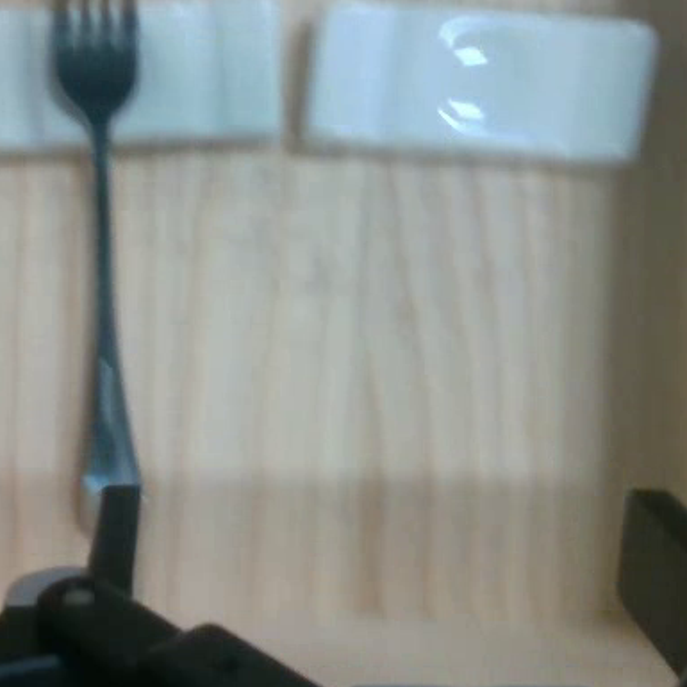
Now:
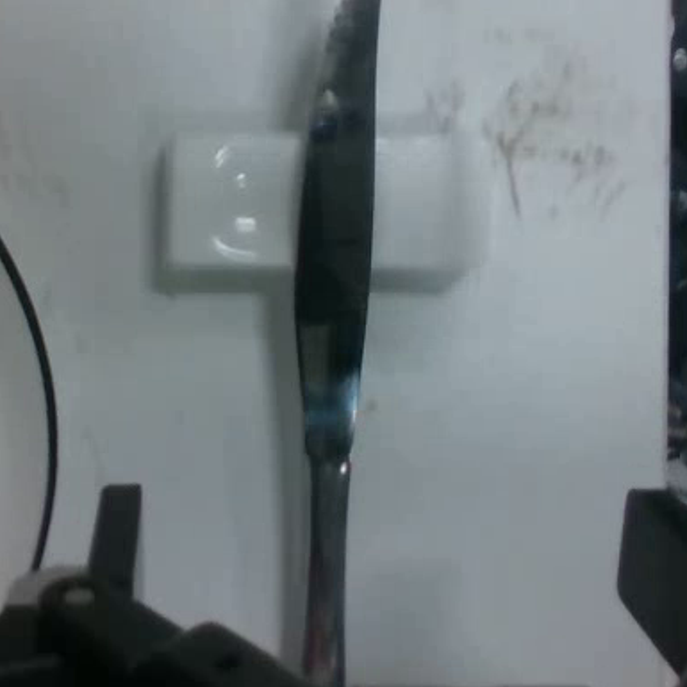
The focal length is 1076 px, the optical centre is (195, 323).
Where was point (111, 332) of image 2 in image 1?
out of view
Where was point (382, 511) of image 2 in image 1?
out of view
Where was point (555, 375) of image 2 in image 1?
out of view
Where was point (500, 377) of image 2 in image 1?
out of view
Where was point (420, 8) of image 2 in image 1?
out of view
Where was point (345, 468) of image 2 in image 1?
out of view
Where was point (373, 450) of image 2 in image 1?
out of view
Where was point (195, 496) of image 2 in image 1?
out of view
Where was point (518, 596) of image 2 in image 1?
out of view
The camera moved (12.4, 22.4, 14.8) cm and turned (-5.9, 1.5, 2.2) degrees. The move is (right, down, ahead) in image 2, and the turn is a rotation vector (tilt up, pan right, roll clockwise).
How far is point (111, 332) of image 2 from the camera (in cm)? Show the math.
In image 1: out of view, so can't triangulate
Depth by eye ≈ 24.7 cm
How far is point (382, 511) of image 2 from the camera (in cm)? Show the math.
In image 1: out of view, so can't triangulate
Depth by eye ≈ 25.3 cm
